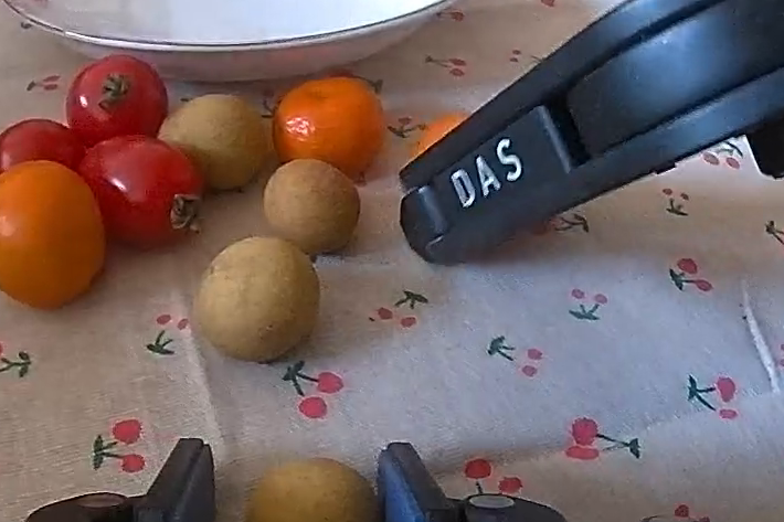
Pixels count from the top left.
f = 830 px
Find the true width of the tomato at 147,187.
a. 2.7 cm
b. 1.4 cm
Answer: a
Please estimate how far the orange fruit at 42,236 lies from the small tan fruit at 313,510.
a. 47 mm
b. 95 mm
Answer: b
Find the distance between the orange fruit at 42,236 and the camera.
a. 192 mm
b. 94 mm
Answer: a
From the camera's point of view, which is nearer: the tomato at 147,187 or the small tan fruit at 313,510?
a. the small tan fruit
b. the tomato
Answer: a
